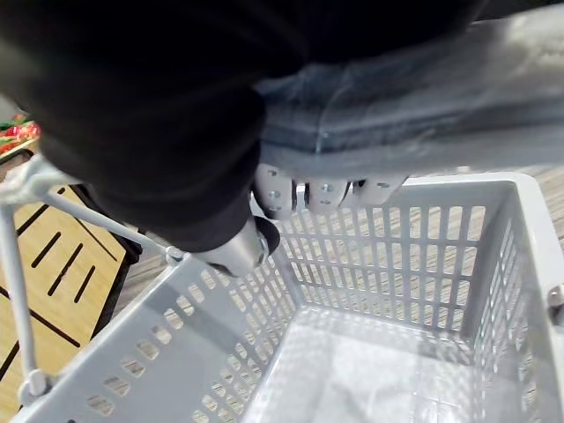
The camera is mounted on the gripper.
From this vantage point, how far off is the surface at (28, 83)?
Maybe 4.1cm.
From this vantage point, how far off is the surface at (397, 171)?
Maybe 6.2cm.
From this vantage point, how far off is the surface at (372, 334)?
Maybe 33.7cm.
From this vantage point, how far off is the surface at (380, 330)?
Maybe 33.7cm.
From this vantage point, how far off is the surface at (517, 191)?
Maybe 16.8cm.
